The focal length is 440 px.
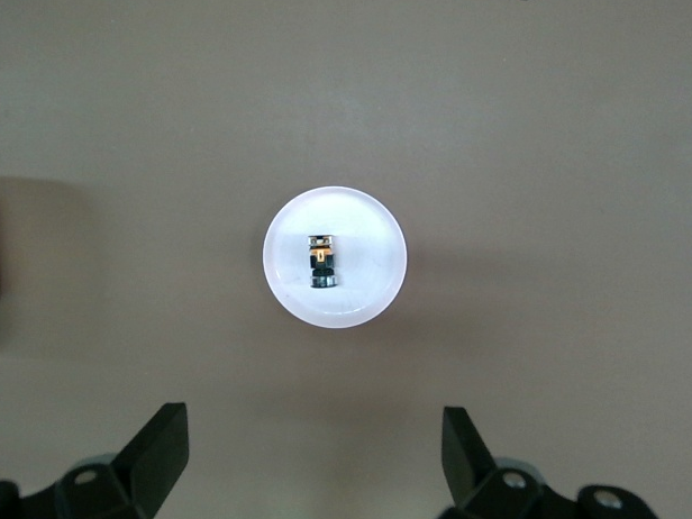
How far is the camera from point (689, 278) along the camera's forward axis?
550mm

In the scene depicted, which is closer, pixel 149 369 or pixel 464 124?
pixel 464 124

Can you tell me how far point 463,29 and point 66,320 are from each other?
66.0 cm

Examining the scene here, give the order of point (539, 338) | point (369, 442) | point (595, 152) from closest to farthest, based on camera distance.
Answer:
point (595, 152) → point (539, 338) → point (369, 442)

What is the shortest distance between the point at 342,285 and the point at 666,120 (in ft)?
1.464

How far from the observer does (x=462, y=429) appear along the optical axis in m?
0.129

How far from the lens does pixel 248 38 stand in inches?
21.10

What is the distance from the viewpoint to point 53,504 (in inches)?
3.91

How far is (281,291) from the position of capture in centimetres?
57.9

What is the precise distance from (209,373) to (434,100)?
0.477 metres

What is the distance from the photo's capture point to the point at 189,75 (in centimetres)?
54.8

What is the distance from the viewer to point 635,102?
518 millimetres

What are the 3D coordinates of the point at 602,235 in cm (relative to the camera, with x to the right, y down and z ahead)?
(32.7, -3.1, 54.8)

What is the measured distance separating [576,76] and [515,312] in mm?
301

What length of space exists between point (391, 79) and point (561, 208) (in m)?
0.267

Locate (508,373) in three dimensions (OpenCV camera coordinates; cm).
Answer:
(22.1, 15.5, 58.8)

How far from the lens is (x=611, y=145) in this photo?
52.9 centimetres

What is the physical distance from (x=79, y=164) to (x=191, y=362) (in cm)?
30.8

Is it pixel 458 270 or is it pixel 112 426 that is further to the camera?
pixel 112 426

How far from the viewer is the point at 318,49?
53.2 cm

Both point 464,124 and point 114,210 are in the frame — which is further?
point 114,210

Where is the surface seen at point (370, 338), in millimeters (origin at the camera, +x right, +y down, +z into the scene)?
(33, 108, 593)

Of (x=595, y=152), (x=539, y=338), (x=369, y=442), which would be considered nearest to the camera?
(x=595, y=152)
